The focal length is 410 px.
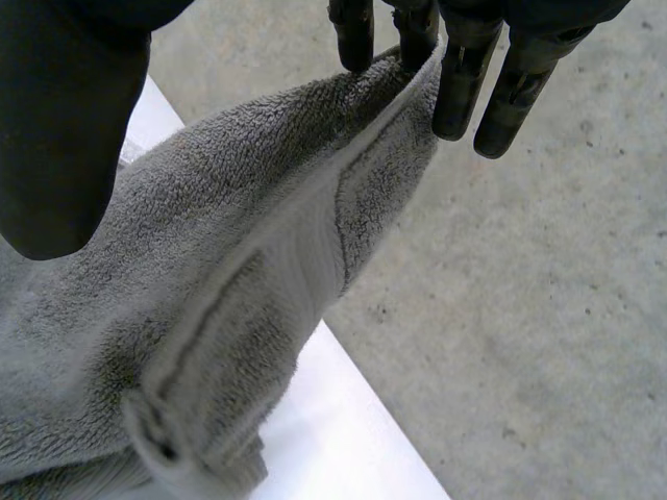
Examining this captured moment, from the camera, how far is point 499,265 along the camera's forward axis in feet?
1.602

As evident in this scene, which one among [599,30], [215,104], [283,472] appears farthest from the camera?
[215,104]

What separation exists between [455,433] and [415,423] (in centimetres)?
5.0

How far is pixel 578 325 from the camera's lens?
1.470ft

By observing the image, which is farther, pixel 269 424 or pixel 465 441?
pixel 465 441

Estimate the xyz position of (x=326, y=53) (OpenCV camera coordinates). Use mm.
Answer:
(-5, -292, 617)

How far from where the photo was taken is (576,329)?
448 mm

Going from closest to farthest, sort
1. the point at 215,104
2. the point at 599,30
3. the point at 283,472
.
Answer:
the point at 283,472 → the point at 599,30 → the point at 215,104

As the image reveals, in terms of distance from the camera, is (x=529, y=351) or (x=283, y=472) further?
(x=529, y=351)

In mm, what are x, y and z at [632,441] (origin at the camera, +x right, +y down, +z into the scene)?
(311, 201, 419)

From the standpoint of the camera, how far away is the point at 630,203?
43.7 centimetres

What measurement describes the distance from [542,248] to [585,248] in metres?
0.043

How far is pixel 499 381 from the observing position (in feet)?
1.568

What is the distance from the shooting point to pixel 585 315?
1.465ft

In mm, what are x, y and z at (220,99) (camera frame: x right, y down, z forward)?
(-188, -253, 704)

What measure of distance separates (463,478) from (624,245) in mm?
324

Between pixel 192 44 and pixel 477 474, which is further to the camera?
pixel 192 44

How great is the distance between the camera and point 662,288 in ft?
1.374

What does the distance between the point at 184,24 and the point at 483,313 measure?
0.722m

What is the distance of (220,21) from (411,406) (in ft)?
2.295

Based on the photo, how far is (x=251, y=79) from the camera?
0.677m

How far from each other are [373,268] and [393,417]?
0.639ft

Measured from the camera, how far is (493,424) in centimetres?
47.7
